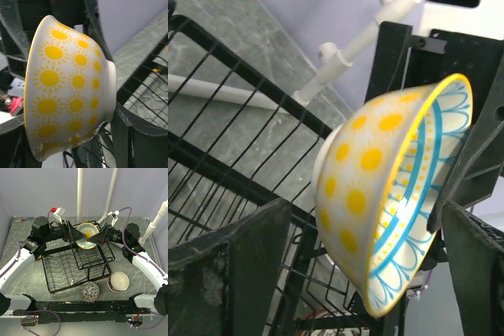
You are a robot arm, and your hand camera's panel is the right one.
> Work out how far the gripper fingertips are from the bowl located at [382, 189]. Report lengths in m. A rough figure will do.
0.05 meters.
